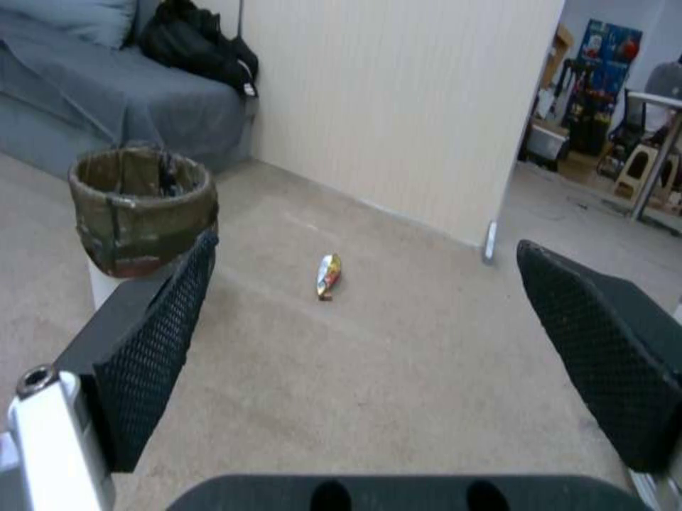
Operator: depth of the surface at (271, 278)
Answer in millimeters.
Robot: About 1012 millimeters
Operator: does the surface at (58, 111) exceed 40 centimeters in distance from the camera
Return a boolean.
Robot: True
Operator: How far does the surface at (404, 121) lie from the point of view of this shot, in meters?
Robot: About 1.534 meters
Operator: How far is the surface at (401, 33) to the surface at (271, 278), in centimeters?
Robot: About 97.3 centimeters
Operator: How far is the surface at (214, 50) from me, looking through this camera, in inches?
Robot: About 56.6 inches
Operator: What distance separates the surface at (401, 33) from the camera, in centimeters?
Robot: About 144.3 centimeters
